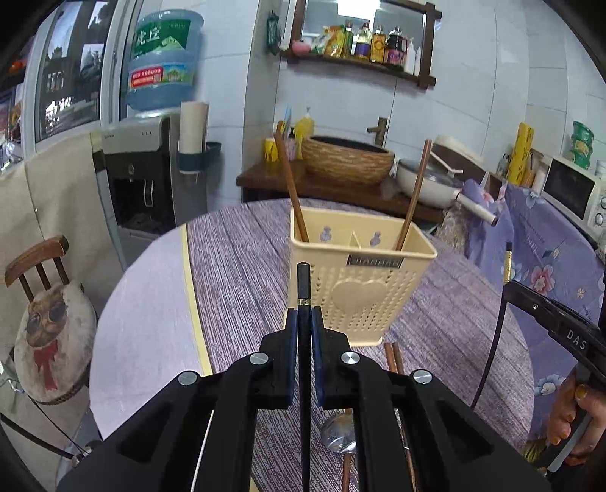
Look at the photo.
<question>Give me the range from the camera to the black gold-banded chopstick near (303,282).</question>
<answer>around 13.4 centimeters</answer>
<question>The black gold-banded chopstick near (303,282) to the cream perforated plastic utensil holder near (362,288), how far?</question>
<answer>around 10.1 centimeters</answer>
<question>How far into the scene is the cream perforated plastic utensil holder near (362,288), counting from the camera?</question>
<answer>around 21.6 centimeters</answer>
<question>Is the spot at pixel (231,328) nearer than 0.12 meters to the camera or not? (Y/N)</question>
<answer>N</answer>
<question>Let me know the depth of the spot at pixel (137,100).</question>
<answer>around 49.0 centimeters</answer>
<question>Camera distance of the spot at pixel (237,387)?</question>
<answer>around 6.3 centimeters</answer>
